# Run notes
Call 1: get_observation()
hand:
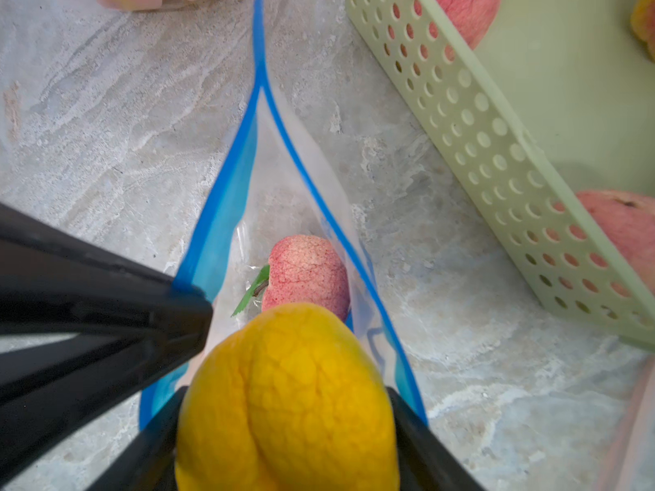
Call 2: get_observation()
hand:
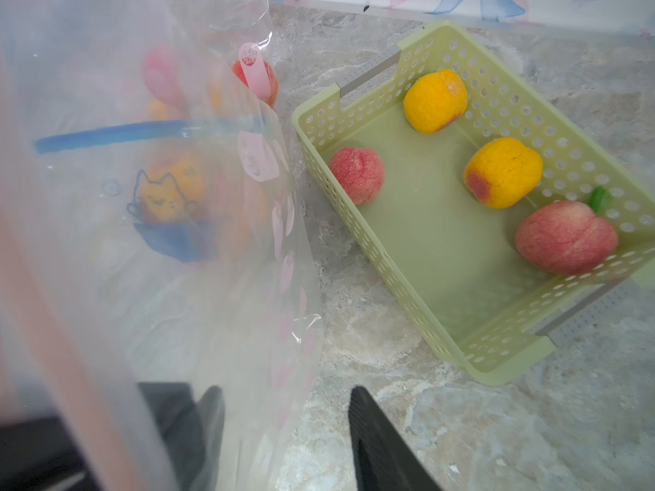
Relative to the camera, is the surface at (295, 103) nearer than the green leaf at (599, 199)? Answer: No.
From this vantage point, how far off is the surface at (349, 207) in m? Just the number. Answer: 0.285
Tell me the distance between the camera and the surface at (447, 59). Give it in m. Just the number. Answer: 0.353
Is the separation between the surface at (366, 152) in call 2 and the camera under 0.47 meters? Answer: Yes.
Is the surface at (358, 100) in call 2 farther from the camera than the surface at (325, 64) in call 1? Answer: Yes.
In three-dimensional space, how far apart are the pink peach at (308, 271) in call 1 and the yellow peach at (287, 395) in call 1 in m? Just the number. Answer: 0.102
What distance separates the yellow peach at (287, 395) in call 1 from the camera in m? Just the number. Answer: 0.064
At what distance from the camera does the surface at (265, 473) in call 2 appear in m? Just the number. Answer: 0.277
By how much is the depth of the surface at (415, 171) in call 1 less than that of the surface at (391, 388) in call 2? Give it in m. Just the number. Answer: 0.078
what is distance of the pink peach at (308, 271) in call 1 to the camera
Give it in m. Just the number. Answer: 0.165
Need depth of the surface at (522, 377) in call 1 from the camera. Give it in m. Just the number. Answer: 0.220
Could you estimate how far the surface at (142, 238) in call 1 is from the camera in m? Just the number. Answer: 0.221
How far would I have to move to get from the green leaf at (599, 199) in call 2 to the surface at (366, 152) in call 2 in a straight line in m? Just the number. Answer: 0.226
